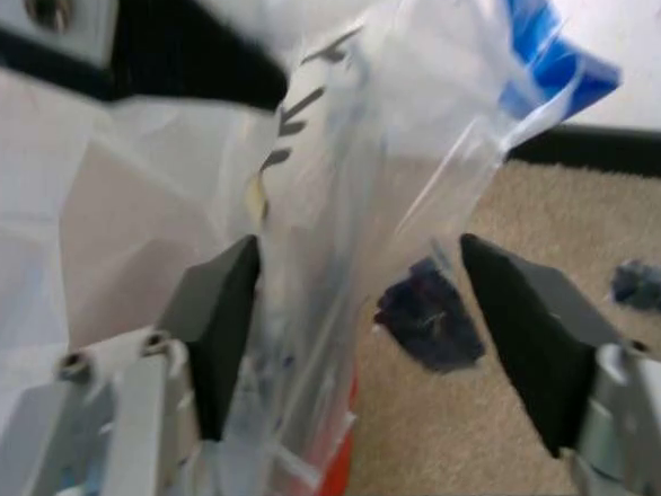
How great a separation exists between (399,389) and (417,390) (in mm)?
18

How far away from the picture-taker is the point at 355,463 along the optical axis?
1.157ft

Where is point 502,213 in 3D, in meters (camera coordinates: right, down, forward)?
(0.221, -0.033, 0.473)

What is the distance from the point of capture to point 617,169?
1.554ft

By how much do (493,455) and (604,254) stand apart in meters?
0.23

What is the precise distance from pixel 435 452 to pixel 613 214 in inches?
12.55

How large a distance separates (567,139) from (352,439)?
39.1 cm

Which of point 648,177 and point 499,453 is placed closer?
point 499,453

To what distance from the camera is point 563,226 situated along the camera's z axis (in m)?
0.45

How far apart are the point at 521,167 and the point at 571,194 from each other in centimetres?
6.5

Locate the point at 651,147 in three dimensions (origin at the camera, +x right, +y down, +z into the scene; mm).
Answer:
(389, -92, 448)

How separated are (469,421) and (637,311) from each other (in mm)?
206

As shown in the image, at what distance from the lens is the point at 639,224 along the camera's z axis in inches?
17.26

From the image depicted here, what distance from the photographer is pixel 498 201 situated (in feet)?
1.59

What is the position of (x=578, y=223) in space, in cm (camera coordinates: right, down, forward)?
(30.3, -2.2, 45.0)

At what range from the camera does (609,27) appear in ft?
1.29

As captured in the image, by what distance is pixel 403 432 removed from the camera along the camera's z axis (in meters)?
0.36

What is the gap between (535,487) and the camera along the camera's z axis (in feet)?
1.05

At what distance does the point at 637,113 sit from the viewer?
43.4 cm

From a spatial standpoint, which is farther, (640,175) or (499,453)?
(640,175)
